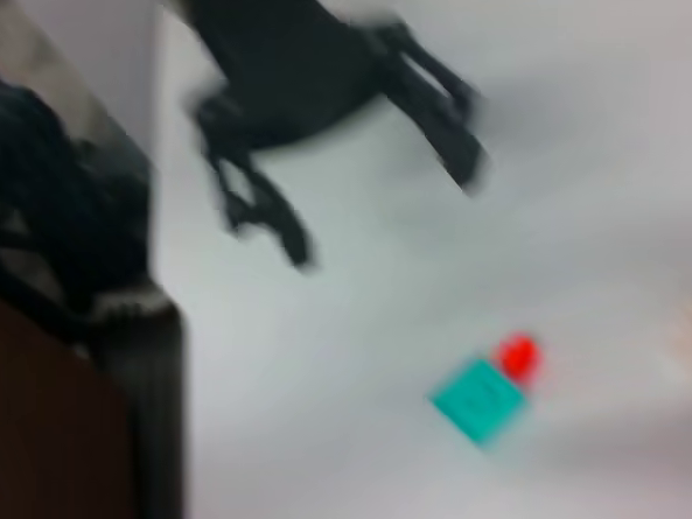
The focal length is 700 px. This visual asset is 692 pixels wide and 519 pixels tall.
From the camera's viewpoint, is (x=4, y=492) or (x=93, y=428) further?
(x=93, y=428)

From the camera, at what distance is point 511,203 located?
15.71 inches

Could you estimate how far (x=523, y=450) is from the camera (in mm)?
317

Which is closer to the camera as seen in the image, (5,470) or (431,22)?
(431,22)

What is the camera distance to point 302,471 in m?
0.348

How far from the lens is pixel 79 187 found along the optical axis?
1.223 m

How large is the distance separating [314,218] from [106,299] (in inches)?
43.03

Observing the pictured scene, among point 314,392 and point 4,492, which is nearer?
point 314,392

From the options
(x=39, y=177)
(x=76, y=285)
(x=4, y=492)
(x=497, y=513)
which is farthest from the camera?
(x=76, y=285)

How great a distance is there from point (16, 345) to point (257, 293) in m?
0.789

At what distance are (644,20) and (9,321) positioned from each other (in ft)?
3.189

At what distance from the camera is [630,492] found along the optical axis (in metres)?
0.292

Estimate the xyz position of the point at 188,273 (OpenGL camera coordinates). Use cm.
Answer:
(-10.1, -0.9, -45.6)

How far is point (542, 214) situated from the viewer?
0.388 m

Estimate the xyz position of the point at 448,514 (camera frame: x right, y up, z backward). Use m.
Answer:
(0.045, -0.113, -0.312)

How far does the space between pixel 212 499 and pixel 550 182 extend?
0.815 feet

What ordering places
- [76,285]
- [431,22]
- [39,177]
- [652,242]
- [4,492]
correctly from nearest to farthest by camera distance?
1. [652,242]
2. [431,22]
3. [4,492]
4. [39,177]
5. [76,285]

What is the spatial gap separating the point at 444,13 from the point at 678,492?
365 millimetres

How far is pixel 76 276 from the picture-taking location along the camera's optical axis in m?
1.370

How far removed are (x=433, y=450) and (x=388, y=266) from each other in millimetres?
113

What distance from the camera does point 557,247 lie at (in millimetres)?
372

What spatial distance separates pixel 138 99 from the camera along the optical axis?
81.9 cm

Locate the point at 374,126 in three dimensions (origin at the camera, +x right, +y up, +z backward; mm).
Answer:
(19, 89, -474)
